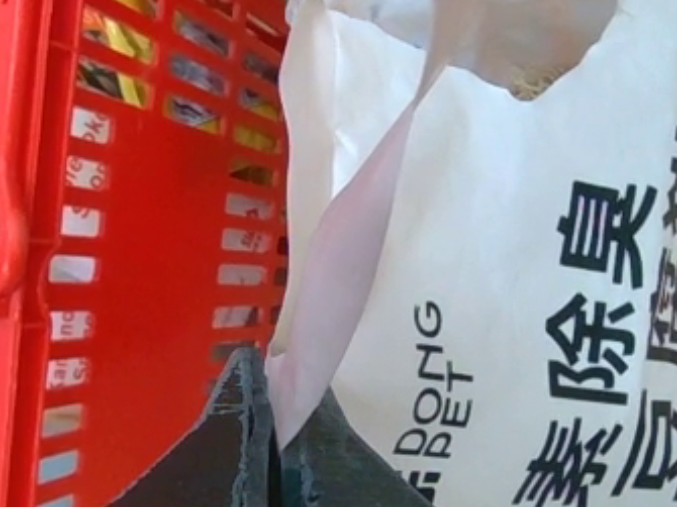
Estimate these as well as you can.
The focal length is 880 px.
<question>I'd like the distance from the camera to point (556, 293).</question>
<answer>~169 mm</answer>
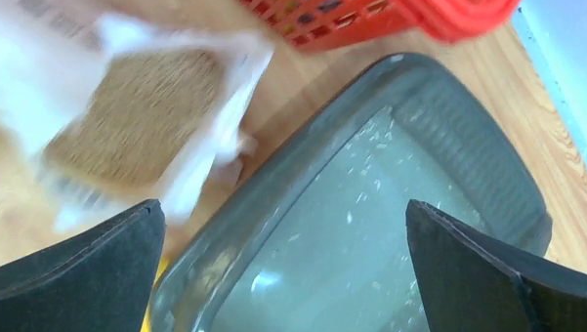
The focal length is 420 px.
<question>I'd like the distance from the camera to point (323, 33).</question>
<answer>~327 mm</answer>
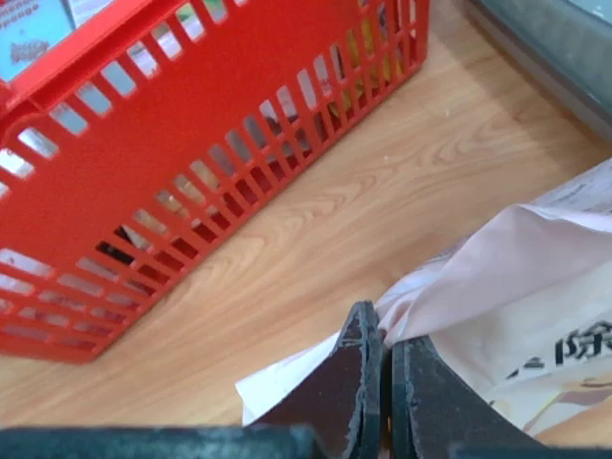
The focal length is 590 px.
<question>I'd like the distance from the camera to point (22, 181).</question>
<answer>~318 mm</answer>
